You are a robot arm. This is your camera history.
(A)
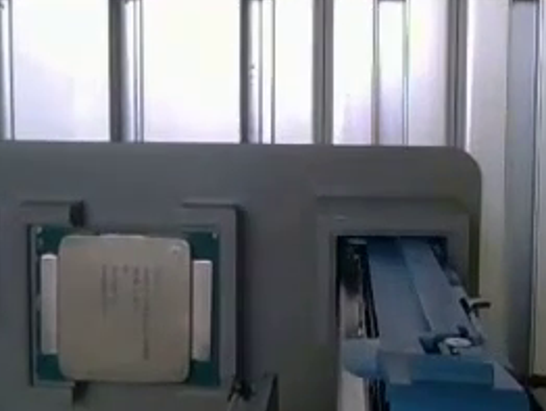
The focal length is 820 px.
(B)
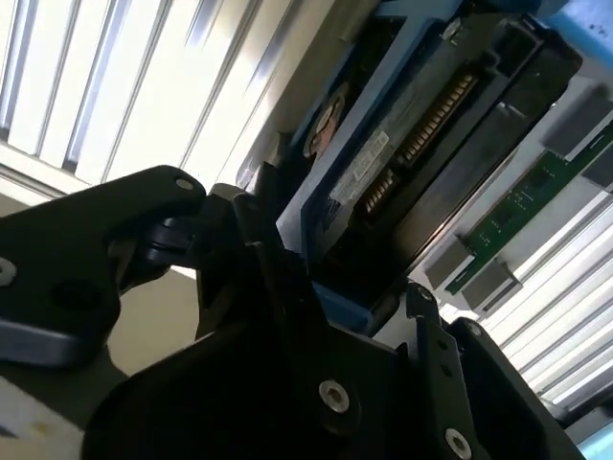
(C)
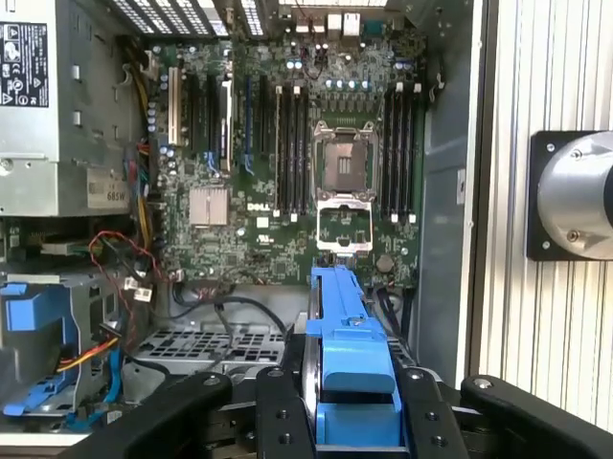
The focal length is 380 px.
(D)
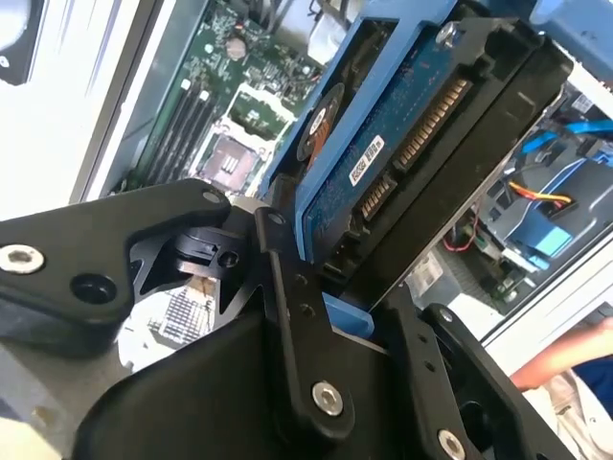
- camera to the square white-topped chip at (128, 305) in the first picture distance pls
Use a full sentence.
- The estimated depth of the square white-topped chip at (128, 305) in the first picture from the camera is 9.2 inches.
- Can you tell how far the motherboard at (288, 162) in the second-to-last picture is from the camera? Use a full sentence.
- In camera coordinates, the motherboard at (288, 162) in the second-to-last picture has a depth of 17.4 inches.
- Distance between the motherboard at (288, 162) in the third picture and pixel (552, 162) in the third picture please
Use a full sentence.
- Between the motherboard at (288, 162) in the third picture and pixel (552, 162) in the third picture, the distance is 12.6 inches.
